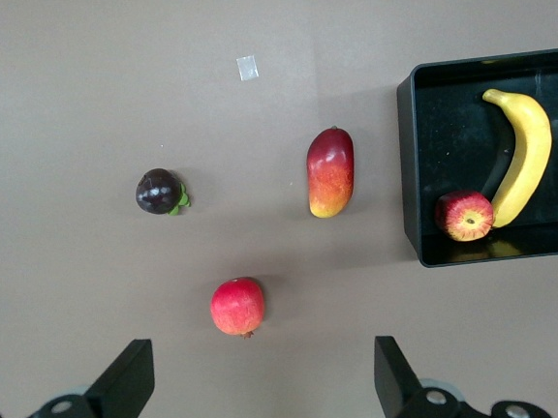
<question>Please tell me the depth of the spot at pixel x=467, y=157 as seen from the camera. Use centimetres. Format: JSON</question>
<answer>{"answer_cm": 52.2}</answer>
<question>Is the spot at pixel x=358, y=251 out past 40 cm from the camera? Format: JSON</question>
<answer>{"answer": true}</answer>
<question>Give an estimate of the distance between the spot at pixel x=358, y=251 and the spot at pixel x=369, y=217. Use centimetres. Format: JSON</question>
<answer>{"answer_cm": 5.4}</answer>
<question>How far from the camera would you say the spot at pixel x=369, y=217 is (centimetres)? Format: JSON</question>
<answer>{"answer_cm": 54.7}</answer>
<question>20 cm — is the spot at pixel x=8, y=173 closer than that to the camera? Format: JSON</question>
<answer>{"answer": false}</answer>
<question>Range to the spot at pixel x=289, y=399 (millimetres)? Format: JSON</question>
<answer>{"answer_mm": 618}</answer>
